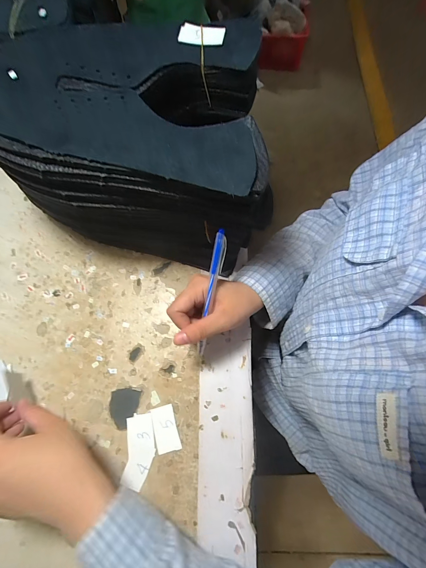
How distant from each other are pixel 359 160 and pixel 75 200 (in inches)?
76.93

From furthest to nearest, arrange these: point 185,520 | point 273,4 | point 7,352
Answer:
point 273,4 → point 7,352 → point 185,520

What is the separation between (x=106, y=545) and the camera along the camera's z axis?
196 mm

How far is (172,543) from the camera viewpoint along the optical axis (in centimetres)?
21.5

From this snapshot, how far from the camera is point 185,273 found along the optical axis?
0.365m

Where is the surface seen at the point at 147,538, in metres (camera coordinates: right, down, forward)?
(-0.050, 0.194, 0.208)

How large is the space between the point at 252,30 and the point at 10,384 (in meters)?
0.432

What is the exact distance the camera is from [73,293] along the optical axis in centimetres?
35.6

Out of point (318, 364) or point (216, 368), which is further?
point (216, 368)

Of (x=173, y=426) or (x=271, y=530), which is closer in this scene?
(x=173, y=426)

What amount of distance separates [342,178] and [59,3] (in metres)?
1.674

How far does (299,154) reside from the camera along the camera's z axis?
1.588 m

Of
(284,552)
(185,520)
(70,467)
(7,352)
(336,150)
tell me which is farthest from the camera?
(336,150)

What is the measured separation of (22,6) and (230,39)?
0.236m

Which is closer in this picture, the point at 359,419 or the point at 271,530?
the point at 359,419

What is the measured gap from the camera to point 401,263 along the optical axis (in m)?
0.191

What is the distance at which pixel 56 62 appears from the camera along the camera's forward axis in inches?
10.06

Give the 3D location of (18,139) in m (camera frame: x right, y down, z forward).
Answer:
(-0.162, -0.121, 0.228)

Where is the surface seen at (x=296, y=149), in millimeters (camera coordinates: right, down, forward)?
(481, -776, 1580)

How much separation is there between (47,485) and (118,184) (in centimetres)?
24.6

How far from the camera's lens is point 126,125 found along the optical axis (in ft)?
0.771

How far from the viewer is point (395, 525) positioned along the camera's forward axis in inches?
7.78

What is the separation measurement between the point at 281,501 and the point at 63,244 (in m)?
1.215
